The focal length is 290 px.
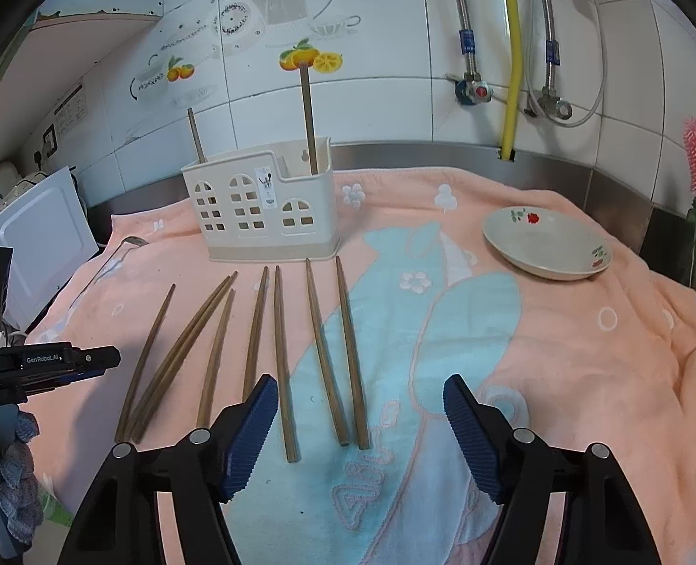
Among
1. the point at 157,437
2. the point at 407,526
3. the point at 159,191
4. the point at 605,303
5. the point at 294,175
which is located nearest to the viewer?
the point at 407,526

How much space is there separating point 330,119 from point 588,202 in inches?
18.69

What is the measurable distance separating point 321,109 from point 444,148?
20.0 cm

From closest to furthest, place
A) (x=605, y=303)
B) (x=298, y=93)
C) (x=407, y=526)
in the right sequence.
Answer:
(x=407, y=526)
(x=605, y=303)
(x=298, y=93)

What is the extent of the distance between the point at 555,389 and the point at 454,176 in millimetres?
342

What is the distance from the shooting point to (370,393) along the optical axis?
7.83 inches

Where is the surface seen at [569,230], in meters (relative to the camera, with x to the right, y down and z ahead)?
(0.322, -0.084, 0.330)

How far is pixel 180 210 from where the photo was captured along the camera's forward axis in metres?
0.49

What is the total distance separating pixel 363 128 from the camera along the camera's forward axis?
0.42m

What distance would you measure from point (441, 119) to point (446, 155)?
2.41 inches

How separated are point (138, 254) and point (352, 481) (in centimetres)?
52.8

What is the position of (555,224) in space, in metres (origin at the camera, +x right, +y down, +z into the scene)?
(0.309, -0.095, 0.349)

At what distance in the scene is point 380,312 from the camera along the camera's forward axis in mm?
269

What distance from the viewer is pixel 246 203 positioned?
1.059ft

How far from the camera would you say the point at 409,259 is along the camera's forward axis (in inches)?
13.52

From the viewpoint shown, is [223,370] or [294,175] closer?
[223,370]

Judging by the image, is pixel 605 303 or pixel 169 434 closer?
pixel 169 434

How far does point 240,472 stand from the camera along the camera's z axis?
0.220 ft

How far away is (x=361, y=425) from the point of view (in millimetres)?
175

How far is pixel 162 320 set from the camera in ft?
0.96

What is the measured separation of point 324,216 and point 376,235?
0.10 m

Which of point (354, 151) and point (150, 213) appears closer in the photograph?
point (354, 151)

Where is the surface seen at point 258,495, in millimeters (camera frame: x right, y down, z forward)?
(-59, 132, 140)
